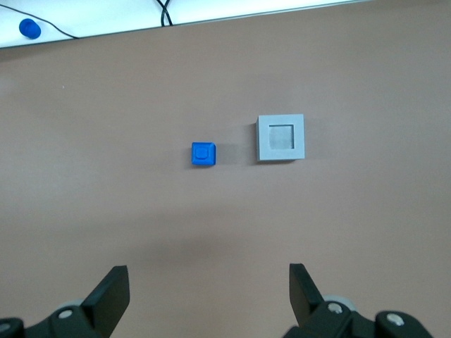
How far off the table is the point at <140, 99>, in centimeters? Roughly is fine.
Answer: 0 centimetres.
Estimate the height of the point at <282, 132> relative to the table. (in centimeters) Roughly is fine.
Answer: 7 centimetres.
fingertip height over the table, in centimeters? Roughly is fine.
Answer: 48 centimetres.
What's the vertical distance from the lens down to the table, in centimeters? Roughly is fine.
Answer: 63 centimetres.
